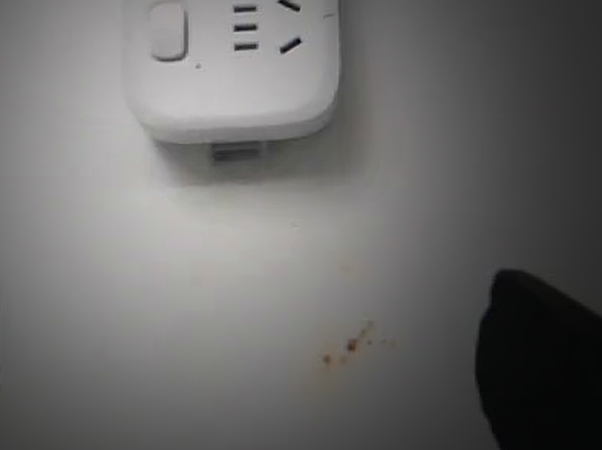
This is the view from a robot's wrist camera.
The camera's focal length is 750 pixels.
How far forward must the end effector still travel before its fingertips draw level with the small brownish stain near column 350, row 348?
Measured along the approach axis, the fingertips are short of the small brownish stain near column 350, row 348 by 0.113 m.
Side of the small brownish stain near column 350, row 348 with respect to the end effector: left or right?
To reach the small brownish stain near column 350, row 348, the hand has to go right.
